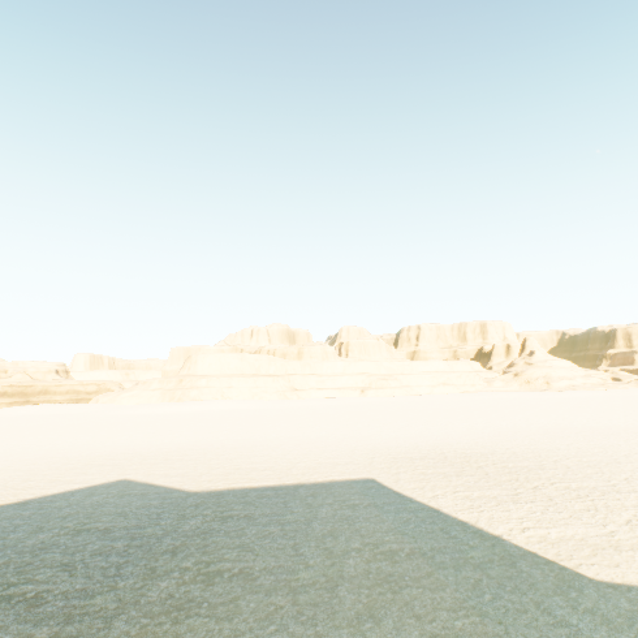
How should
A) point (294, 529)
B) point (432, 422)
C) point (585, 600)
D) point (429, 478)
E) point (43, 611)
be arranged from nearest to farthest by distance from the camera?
point (585, 600), point (43, 611), point (294, 529), point (429, 478), point (432, 422)

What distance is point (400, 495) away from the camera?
13.6 metres

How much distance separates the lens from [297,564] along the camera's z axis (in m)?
8.80

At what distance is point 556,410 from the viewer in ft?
142

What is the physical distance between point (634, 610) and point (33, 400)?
9474 cm

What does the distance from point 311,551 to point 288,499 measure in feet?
14.6

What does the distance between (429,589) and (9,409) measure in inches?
3325

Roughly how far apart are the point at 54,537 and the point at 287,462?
1036cm

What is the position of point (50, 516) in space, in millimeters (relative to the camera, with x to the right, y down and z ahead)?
(-8042, 6008, 13113)

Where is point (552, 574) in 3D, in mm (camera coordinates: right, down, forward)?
(4503, 4946, 7703)

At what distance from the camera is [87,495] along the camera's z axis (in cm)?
1545

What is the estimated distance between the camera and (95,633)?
673cm

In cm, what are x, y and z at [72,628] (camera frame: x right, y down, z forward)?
(-391, 497, 692)

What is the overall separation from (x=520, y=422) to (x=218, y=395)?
182 ft

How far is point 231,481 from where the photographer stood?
1672 centimetres

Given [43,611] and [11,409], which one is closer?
[43,611]

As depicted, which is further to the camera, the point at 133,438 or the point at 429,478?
the point at 133,438

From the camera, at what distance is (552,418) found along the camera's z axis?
117 feet

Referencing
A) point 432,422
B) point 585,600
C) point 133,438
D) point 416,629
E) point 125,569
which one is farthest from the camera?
point 432,422

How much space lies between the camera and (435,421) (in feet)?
121

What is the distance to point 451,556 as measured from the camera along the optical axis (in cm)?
875

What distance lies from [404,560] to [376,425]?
27036mm

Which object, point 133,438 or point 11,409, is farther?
point 11,409
